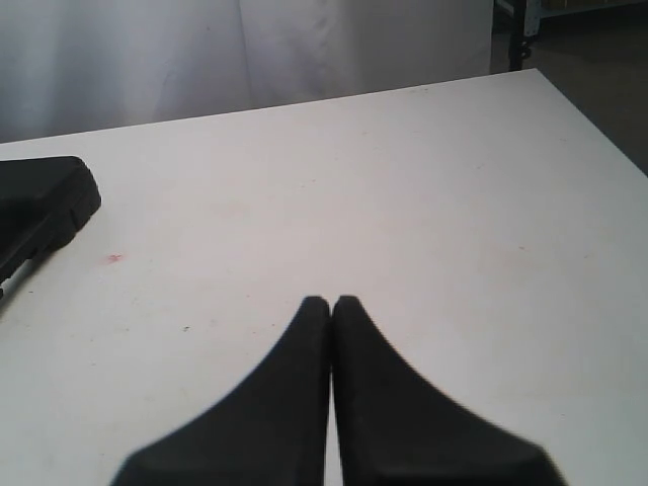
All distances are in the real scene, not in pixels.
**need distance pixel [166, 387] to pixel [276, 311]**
approx. 9.0 centimetres

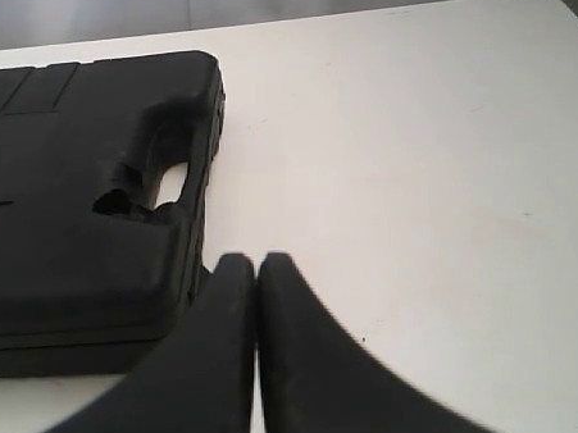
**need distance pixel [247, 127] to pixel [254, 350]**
approx. 42.0 centimetres

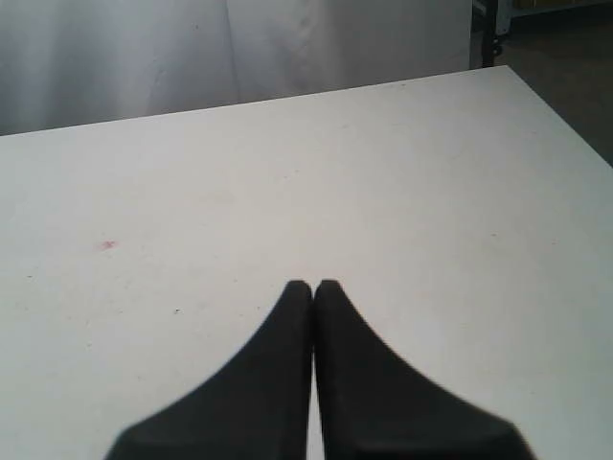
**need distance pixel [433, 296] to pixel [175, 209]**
approx. 27.3 centimetres

